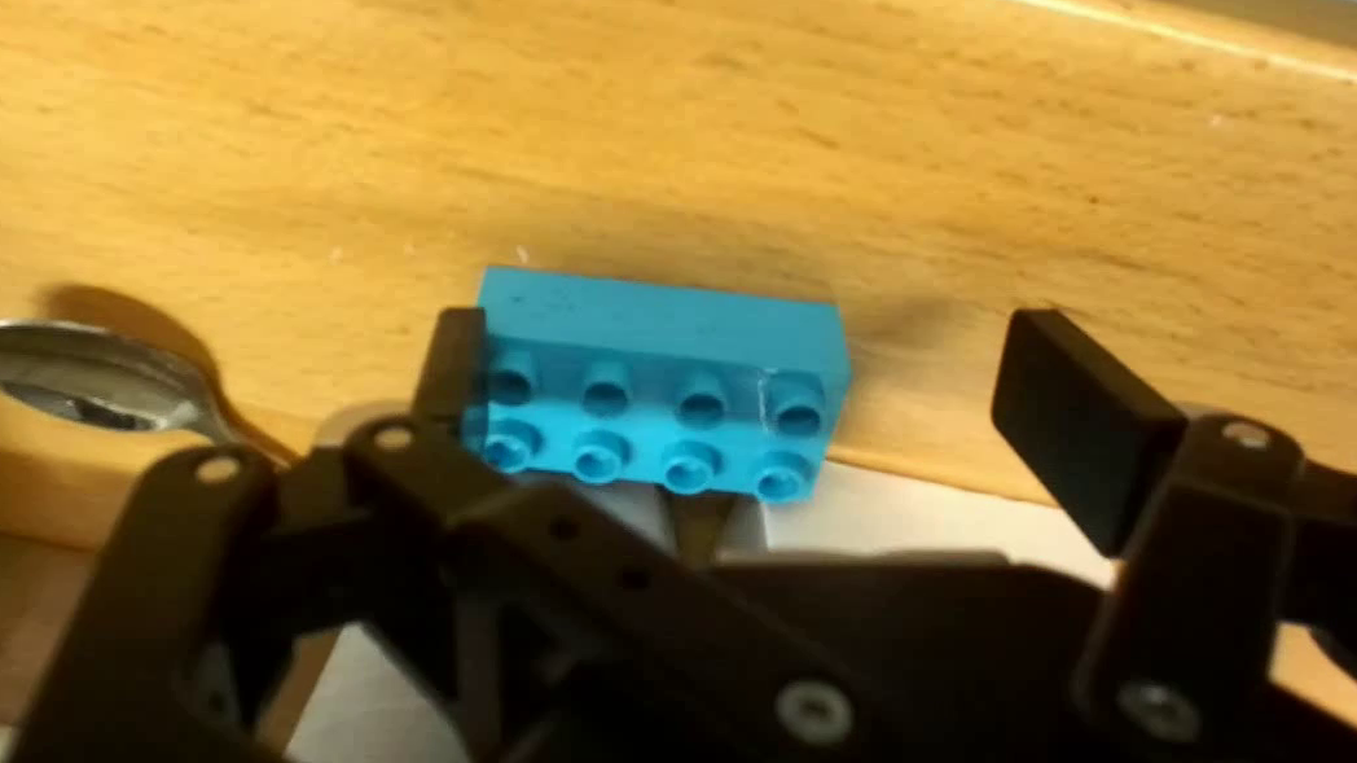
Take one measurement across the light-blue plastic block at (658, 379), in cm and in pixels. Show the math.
Real size ≈ 3.4 cm
Opposite edges: (646, 483), (669, 286)
Size in the image = sqrt((669 - 646)^2 + (483 - 286)^2) = 198 px
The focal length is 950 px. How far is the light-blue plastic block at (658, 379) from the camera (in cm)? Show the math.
Depth = focal length * real size / size in the image = 950 * 3.4 / 198 = 16.3 cm
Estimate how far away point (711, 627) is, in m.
0.075
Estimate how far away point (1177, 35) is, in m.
0.134
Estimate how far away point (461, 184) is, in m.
0.157
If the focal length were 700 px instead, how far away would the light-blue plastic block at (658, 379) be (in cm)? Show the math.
Depth = focal length * real size / size in the image = 700 * 3.4 / 198 = 12.0 cm
